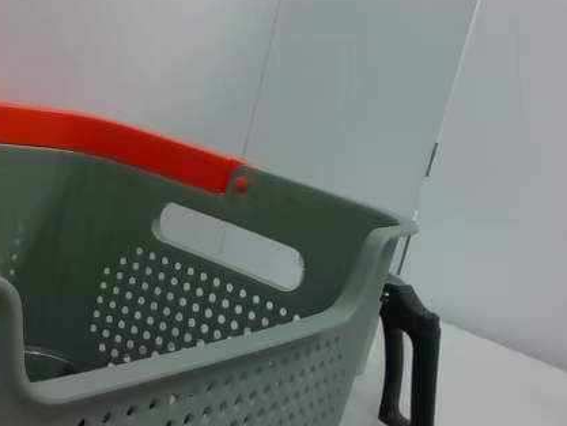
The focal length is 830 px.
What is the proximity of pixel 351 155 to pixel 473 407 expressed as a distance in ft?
0.935

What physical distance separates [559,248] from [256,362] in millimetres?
729

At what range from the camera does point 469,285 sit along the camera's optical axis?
1.016m

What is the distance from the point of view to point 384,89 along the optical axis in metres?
0.888

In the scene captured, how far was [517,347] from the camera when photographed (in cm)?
99.0

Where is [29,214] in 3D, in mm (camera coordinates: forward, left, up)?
(517, 161, -1)

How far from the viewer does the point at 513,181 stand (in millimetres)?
989

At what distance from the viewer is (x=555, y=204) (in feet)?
3.169

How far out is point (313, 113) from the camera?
0.792 meters

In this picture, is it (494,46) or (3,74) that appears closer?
(3,74)

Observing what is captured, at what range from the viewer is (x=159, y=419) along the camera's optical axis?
0.267 meters

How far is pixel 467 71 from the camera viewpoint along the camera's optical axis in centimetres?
101.5

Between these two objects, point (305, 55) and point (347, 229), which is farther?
point (305, 55)

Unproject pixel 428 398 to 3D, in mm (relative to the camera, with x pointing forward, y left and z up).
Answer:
(605, -105, -134)

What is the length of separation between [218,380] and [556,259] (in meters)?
0.753

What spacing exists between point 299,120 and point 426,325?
0.264m

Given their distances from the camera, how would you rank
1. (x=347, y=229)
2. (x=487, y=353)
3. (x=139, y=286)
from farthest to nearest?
1. (x=487, y=353)
2. (x=139, y=286)
3. (x=347, y=229)

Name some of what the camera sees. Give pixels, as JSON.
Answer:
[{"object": "black handle", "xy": [411, 359]}]
